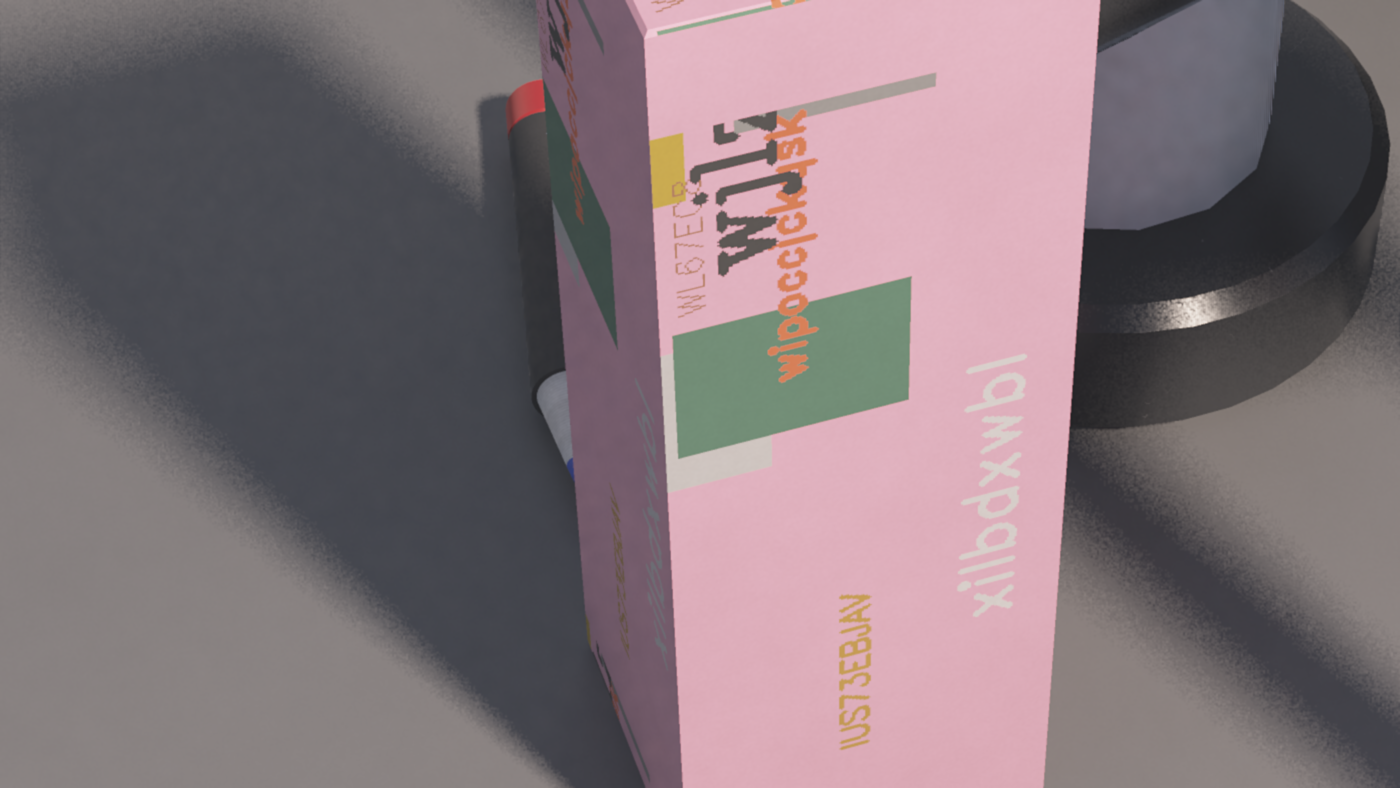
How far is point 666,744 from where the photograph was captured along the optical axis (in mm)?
608

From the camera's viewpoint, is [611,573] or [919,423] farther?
[611,573]

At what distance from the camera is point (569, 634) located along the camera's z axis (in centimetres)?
67.1

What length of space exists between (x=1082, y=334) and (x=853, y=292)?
16.1cm

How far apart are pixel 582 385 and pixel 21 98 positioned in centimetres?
23.6

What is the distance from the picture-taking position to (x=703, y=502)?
551 millimetres

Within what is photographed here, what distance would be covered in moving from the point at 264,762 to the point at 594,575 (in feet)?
0.24

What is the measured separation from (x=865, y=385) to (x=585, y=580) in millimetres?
124

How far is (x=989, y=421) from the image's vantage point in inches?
22.02

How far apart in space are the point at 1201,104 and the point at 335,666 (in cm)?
20.1

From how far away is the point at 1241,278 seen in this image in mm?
683

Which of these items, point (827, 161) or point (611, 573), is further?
point (611, 573)

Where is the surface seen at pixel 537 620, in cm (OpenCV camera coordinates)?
(-3.2, 4.4, 67.3)

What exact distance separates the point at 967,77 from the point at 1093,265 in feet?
0.62

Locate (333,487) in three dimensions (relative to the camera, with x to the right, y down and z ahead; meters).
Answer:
(-0.074, 0.019, 0.699)

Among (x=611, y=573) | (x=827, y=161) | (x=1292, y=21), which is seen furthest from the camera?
(x=1292, y=21)

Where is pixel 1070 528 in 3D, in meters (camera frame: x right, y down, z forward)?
(0.074, 0.027, 0.686)

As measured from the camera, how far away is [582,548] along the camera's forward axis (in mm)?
646

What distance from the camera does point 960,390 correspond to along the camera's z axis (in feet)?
1.81

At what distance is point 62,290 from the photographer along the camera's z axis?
741 mm

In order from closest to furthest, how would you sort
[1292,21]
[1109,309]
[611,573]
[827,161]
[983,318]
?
[827,161]
[983,318]
[611,573]
[1109,309]
[1292,21]

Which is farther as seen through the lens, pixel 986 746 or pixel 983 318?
pixel 986 746

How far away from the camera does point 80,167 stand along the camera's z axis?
76.8 centimetres
